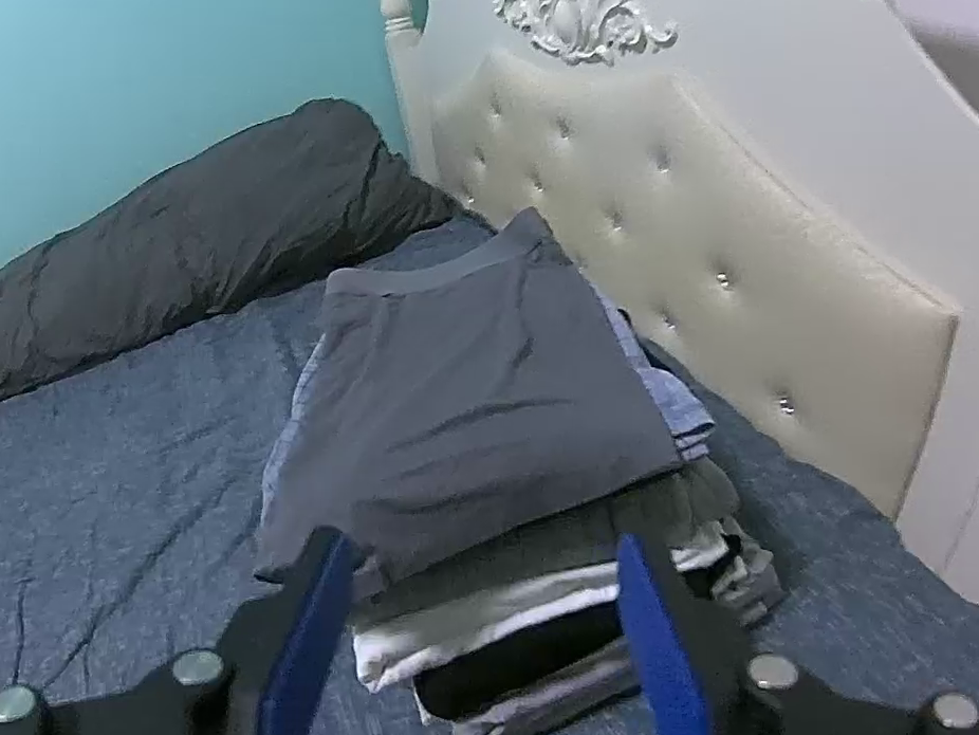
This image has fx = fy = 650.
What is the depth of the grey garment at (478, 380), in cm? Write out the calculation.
True span ≈ 20.9 cm
Opposite edges: (281, 464), (610, 325)
Span in pixels = √((610 − 281)² + (464 − 325)²) = 357 px
Distance from the camera = focal length × true span / span in pixels = 650 × 20.9 / 357 = 38.1 cm
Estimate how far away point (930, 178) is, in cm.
36.5
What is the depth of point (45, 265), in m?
1.038
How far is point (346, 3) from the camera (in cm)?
120.0
